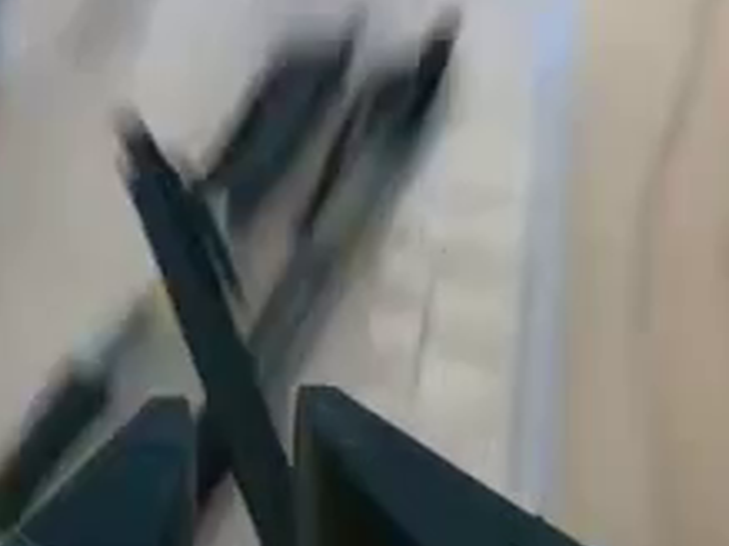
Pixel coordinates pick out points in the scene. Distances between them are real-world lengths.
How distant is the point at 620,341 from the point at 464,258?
0.032m

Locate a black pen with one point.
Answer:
[184, 274]

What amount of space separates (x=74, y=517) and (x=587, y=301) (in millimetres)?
152

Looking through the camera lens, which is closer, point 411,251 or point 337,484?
point 337,484

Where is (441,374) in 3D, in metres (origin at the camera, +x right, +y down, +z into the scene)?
(0.013, 0.019, 0.211)

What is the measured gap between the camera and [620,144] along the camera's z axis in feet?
0.735

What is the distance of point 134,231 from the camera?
229mm

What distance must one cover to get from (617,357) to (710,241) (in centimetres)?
2.8

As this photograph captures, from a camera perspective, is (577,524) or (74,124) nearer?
(577,524)

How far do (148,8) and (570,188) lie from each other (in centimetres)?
10.6

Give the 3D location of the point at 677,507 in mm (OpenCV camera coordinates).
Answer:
(51, 40, 198)

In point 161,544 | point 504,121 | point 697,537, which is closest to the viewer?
point 161,544

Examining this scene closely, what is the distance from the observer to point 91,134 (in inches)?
9.43

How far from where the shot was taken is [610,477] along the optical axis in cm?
20.2

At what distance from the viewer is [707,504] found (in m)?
0.197

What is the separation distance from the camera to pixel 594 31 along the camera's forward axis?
0.768 feet

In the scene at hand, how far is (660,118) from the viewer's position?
22.5 cm

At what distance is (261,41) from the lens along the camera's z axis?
0.797 feet
